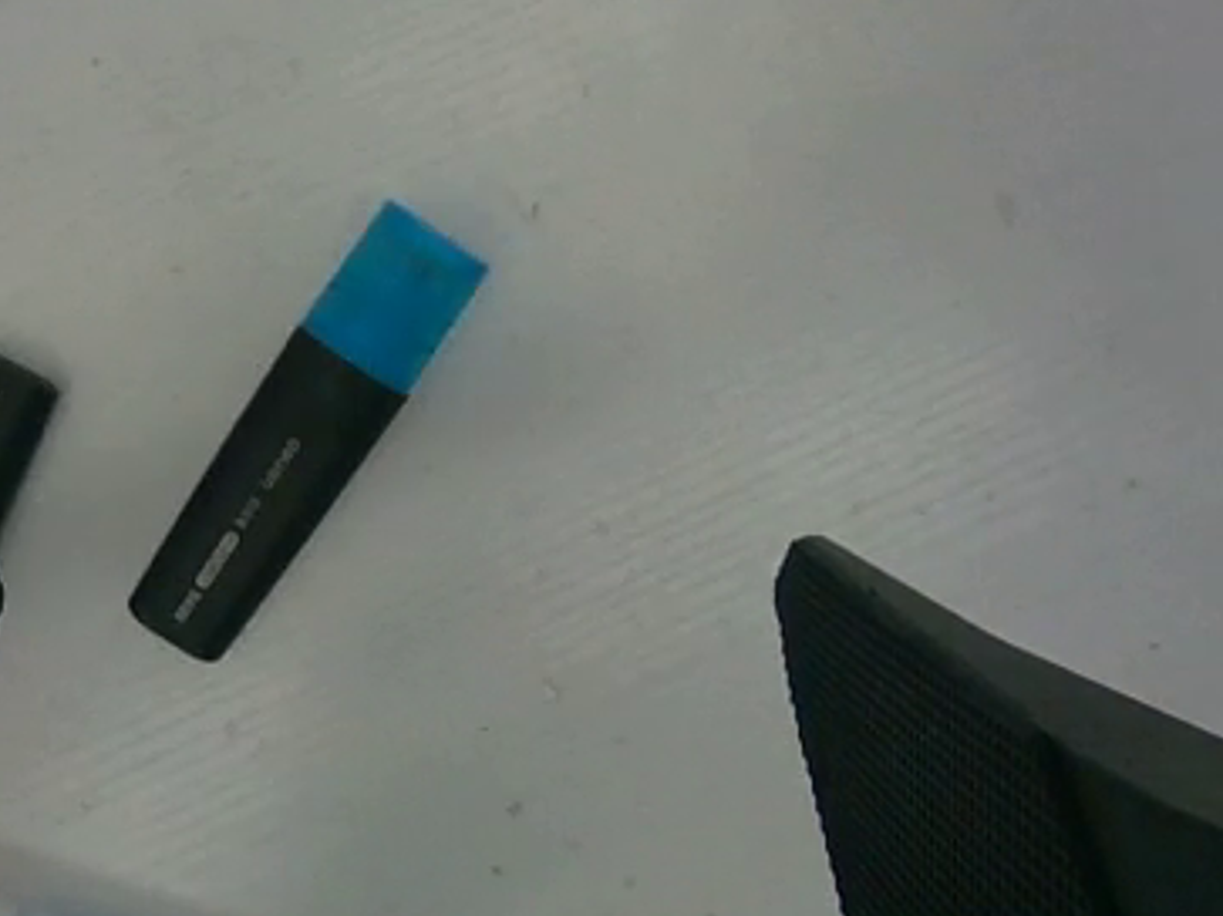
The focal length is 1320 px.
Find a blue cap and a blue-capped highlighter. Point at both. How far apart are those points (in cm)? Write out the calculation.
Blue cap: pixel (409, 277), depth ~ 26.6 cm
Blue-capped highlighter: pixel (358, 351), depth ~ 26.7 cm
Gap in the image plane ~ 1.8 cm
Depth gap = 26.7 - 26.6 = 0.1 cm
Total distance = sqrt(gap in the image plane**2 + depth gap**2) = sqrt(1.8**2 + 0.1**2) = 1.8 cm
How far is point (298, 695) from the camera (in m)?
0.293
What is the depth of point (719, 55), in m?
0.275
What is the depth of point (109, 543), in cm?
28.8
